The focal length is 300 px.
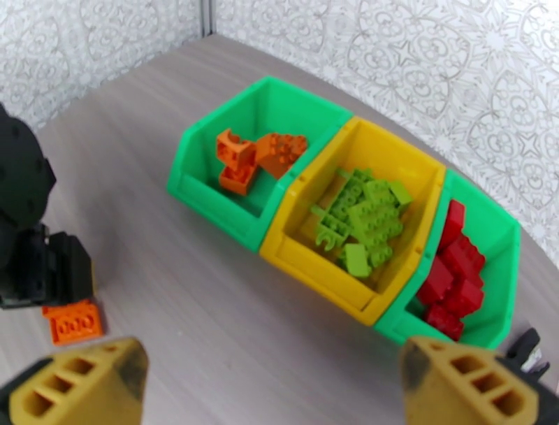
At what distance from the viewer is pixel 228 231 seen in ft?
0.88

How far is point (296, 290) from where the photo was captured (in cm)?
27.5

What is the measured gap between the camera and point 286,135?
1.148ft

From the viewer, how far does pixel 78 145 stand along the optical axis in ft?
1.17

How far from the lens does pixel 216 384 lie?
8.61 inches

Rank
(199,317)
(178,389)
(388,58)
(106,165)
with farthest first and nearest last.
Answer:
(388,58), (106,165), (199,317), (178,389)

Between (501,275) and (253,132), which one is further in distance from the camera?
(253,132)

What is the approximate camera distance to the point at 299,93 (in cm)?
31.9

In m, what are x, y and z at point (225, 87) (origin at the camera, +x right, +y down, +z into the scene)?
(-0.086, -0.210, 0.446)

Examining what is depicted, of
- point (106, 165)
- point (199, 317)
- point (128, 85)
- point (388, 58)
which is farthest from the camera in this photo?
point (128, 85)

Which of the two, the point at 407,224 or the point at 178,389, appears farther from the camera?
the point at 407,224

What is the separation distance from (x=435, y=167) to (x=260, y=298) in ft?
0.74

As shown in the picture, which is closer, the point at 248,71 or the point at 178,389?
the point at 178,389

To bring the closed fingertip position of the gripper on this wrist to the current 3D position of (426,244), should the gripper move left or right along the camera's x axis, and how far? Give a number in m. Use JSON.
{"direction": "right", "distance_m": 0.122}

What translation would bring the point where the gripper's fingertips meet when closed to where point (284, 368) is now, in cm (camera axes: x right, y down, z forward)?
(0.4, 8.7, 14.3)

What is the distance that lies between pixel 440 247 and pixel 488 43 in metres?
0.29

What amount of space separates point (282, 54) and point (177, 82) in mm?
230

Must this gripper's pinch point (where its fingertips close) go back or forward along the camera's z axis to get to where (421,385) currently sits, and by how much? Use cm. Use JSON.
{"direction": "back", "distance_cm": 1.7}

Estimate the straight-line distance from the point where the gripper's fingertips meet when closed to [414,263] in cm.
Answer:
15.9

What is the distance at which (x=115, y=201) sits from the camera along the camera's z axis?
0.31 m

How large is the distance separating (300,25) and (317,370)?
0.55 m

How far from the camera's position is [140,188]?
12.77 inches

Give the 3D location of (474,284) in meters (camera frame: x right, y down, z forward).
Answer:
(0.210, 0.074, 0.248)

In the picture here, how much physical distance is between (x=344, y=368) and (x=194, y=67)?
534 millimetres

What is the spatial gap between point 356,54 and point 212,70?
259mm

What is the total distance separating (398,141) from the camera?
28.8 cm

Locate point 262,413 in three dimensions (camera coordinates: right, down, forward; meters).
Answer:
(-0.013, 0.172, 0.207)
